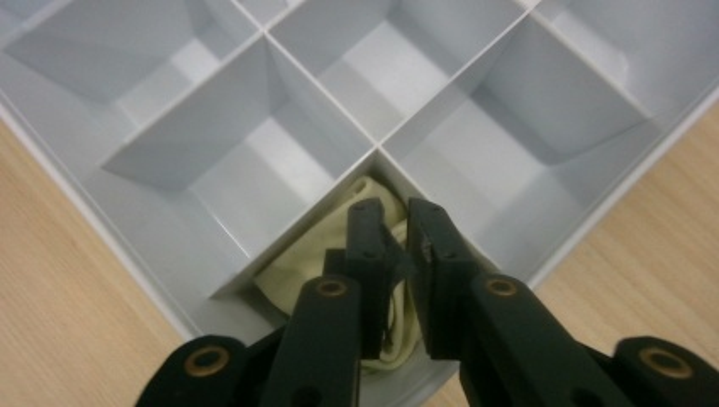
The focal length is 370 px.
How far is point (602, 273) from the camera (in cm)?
17.8
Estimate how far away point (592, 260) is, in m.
0.179
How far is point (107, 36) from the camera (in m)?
0.159
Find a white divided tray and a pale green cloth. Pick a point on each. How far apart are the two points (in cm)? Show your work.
White divided tray: pixel (211, 109), depth ~ 14.6 cm
Pale green cloth: pixel (295, 267), depth ~ 12.9 cm
Difference in the image plane ~ 7.0 cm
Depth difference = 14.6 - 12.9 = 1.7 cm
Total distance = sqrt(difference in the image plane**2 + depth difference**2) = sqrt(7.0**2 + 1.7**2) = 7.2 cm
